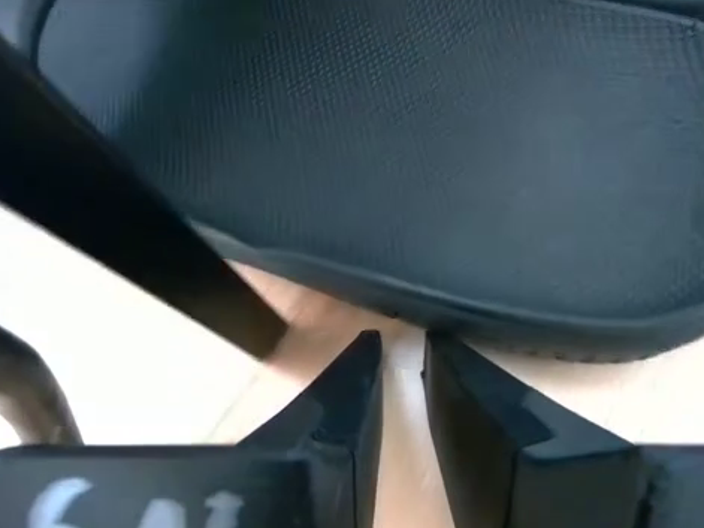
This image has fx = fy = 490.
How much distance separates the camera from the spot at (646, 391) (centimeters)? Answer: 10.0
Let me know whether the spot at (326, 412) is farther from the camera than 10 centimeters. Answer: No
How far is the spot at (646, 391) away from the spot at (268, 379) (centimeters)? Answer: 8.3
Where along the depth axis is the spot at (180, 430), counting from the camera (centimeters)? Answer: 11.1
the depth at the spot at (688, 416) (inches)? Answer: 3.8
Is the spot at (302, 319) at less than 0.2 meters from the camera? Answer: Yes
